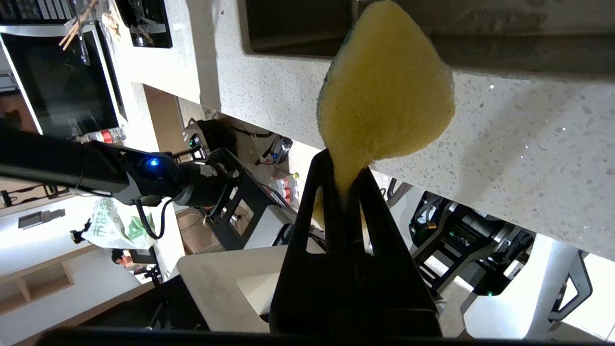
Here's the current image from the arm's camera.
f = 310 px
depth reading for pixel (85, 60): 1078 millimeters
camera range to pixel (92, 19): 1002 millimeters
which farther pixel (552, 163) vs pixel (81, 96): Pixel (81, 96)
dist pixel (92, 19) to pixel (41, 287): 4862 millimeters
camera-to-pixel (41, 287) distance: 4234 millimeters
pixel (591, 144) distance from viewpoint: 172 millimeters
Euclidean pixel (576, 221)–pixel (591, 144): 49 millimeters
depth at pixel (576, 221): 188 millimeters
